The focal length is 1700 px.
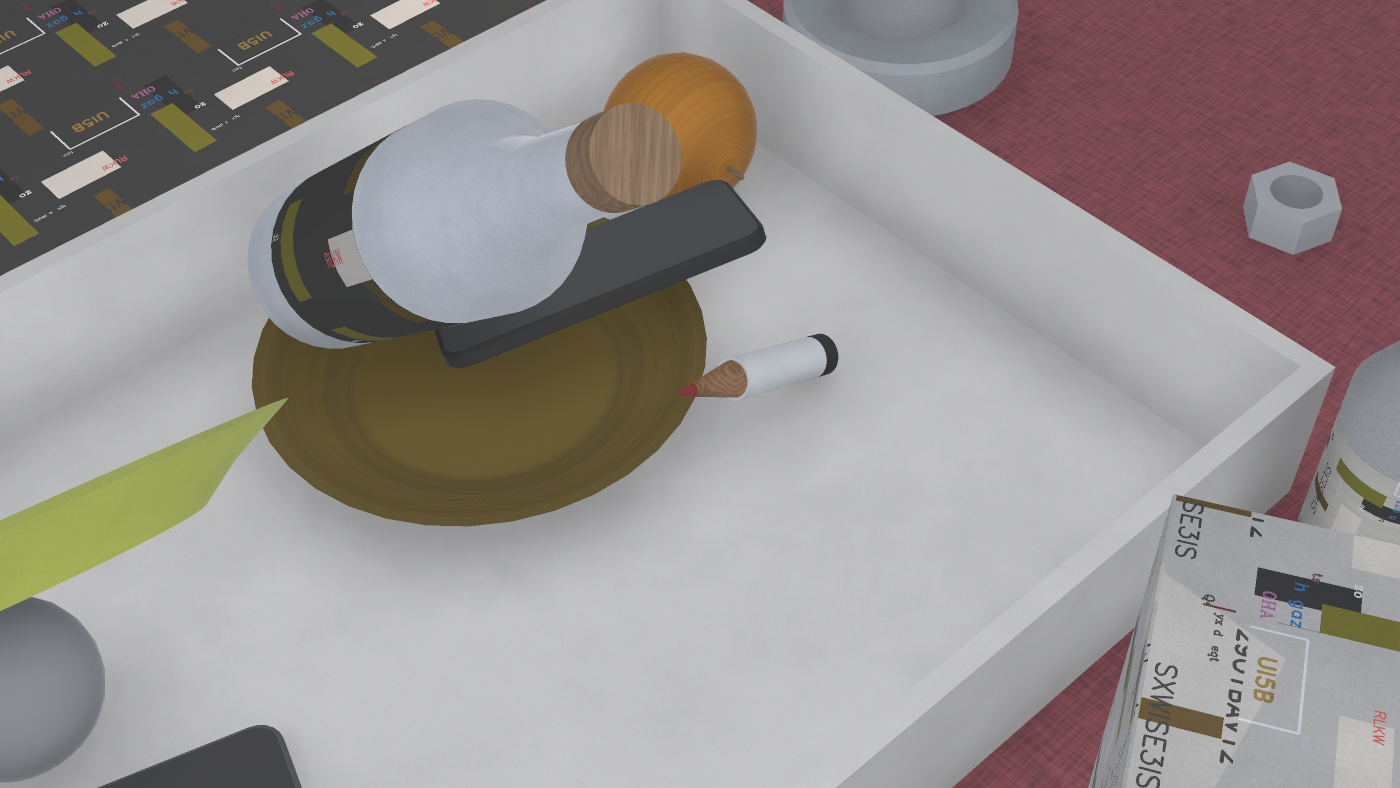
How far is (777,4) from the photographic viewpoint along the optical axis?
3.119ft

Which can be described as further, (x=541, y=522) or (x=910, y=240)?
(x=910, y=240)

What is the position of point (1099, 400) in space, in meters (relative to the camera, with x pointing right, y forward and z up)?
(0.174, 0.741, -0.003)

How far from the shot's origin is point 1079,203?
83.3cm

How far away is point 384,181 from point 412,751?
0.691 feet

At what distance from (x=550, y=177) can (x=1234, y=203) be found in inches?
17.35

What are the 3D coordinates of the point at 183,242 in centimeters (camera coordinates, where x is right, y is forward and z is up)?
(-22.7, 74.7, 6.6)

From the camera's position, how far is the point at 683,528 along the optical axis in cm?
69.8

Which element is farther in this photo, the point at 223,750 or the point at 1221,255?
the point at 1221,255

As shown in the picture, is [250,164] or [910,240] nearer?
[250,164]

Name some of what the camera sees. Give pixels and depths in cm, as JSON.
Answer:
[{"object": "phone", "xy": [622, 268], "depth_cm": 73.6}, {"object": "bottle", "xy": [451, 219], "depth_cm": 56.0}]

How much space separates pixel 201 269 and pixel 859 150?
0.31 metres

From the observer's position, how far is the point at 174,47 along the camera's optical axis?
6.469ft

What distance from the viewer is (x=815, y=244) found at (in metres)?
0.81

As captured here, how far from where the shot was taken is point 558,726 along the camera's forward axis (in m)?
0.64

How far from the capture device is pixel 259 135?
1.86 metres

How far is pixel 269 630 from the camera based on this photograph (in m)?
0.67

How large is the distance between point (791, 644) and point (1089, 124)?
35.9cm
